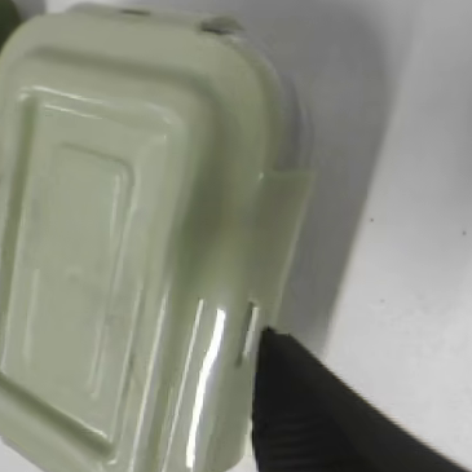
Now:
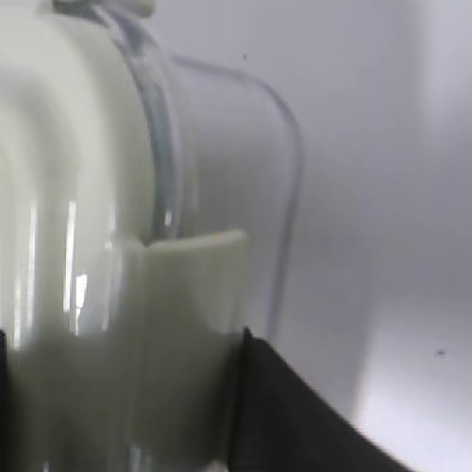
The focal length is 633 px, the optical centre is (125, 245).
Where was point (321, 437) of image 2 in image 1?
on the gripper
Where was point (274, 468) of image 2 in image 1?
on the gripper
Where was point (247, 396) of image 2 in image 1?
on the gripper
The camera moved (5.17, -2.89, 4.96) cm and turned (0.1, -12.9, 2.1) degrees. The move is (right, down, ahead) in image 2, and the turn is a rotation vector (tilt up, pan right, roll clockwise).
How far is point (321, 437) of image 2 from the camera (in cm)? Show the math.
Same point in image 1: it moves with the camera, so can't triangulate
Depth ≈ 8.3 cm
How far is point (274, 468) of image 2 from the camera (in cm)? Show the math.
Same point in image 1: it moves with the camera, so can't triangulate
Depth ≈ 8.8 cm
